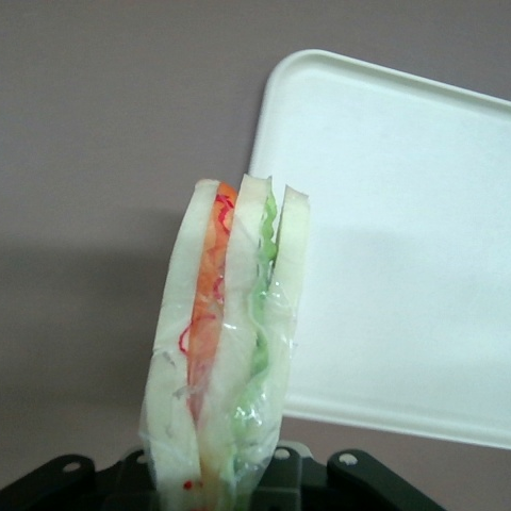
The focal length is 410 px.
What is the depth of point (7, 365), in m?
0.302
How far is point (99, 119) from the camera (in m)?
0.292
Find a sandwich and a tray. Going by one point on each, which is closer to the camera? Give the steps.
Sandwich: pixel (225, 351), depth ≈ 10.6 cm
Tray: pixel (446, 267), depth ≈ 32.8 cm
Depths: 10.6 < 32.8
Closer to the camera: sandwich
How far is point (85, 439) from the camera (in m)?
0.313
